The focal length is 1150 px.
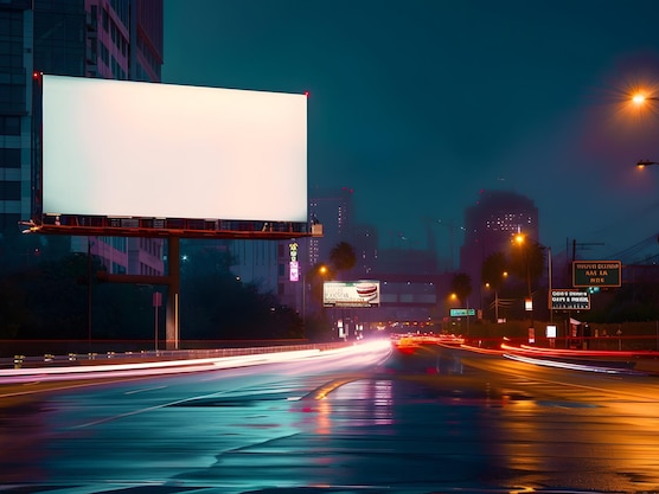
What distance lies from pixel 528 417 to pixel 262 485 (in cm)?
1128

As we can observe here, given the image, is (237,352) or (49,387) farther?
(237,352)

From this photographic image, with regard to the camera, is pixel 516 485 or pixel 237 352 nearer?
pixel 516 485

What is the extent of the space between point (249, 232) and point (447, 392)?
1439 inches

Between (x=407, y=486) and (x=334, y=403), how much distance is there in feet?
48.2

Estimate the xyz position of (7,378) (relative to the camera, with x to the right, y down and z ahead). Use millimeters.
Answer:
(-11881, 4857, 42325)

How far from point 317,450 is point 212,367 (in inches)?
1593

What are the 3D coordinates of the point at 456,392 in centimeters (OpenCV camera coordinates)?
(355, 407, 3197)

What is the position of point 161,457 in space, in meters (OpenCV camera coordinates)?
(-2.25, 2.83, 15.36)

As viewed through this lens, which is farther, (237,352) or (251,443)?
(237,352)

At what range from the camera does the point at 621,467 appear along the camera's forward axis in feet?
46.4

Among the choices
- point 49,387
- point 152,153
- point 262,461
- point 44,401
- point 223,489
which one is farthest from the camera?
point 152,153

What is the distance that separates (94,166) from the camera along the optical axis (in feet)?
208

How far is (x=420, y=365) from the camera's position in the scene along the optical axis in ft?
189

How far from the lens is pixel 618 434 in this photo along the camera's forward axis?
1881cm

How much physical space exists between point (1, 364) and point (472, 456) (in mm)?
46363

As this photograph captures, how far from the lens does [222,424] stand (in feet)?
68.3

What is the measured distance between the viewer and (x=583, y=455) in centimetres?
1558

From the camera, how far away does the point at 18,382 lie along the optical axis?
1633 inches

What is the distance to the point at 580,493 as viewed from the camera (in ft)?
38.8

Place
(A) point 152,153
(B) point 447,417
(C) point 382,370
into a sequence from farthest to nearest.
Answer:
(A) point 152,153, (C) point 382,370, (B) point 447,417

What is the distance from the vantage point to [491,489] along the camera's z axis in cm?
1209

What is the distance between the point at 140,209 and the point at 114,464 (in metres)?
51.2
